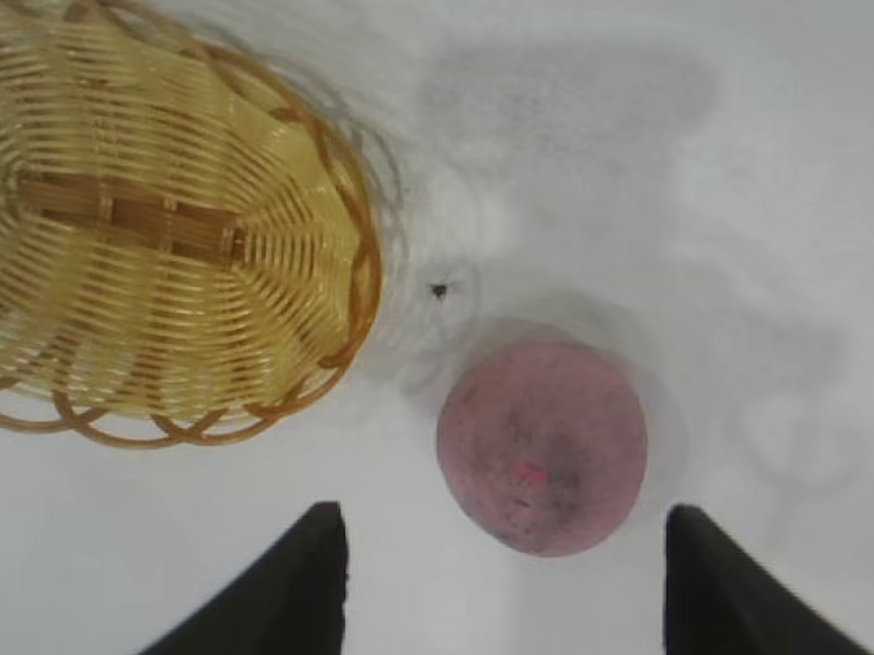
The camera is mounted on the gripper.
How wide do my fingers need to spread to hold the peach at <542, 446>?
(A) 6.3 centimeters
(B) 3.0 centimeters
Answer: A
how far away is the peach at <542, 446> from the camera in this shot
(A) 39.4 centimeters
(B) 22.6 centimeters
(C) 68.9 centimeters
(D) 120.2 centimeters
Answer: B
